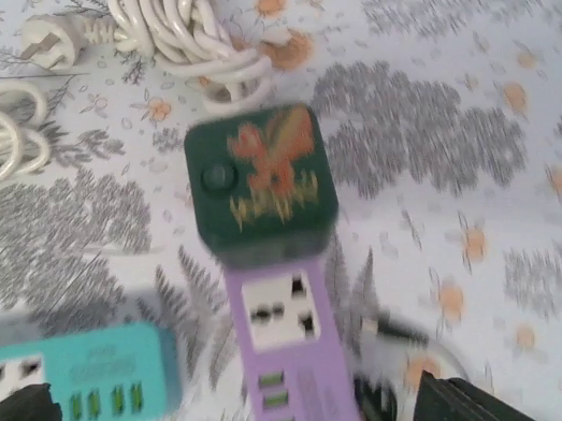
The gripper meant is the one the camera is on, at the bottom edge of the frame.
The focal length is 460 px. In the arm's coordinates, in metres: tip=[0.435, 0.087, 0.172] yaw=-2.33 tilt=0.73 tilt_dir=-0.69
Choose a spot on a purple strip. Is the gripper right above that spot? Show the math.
Purple strip: at (297, 402)
Going straight down, the gripper lands at: (268, 393)
Error right in the image ~ 0.013 m
Error up in the image ~ -0.004 m
Image right, in the arm's axes = (cos(yaw), sin(yaw)) = (cos(-2.33), sin(-2.33)) = (-0.688, -0.725)
Image up, in the arm's axes = (-sin(yaw), cos(yaw)) = (0.725, -0.688)
Move = error right * image right + error up * image up = 0.013 * (-0.688, -0.725) + (-0.004) * (0.725, -0.688) = (-0.012, -0.007) m
Target = tip + move = (0.435, 0.087) + (-0.012, -0.007) = (0.423, 0.080) m
Distance to move = sqrt((-0.012)**2 + (-0.007)**2) = 0.014 m
Lined up (within 0.02 m)? 0.014 < 0.02, so yes
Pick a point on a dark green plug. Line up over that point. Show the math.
Dark green plug: at (261, 182)
Going straight down, the gripper lands at: (268, 393)
Error right in the image ~ 0.001 m
Error up in the image ~ 0.081 m
Image right, in the arm's axes = (cos(yaw), sin(yaw)) = (cos(-2.33), sin(-2.33)) = (-0.688, -0.725)
Image up, in the arm's axes = (-sin(yaw), cos(yaw)) = (0.725, -0.688)
Move = error right * image right + error up * image up = 0.001 * (-0.688, -0.725) + 0.081 * (0.725, -0.688) = (0.058, -0.056) m
Target = tip + move = (0.435, 0.087) + (0.058, -0.056) = (0.493, 0.031) m
Distance to move = sqrt(0.058**2 + (-0.056)**2) = 0.081 m
Lined up to begin with (within 0.02 m)? 0.081 >= 0.02, so no
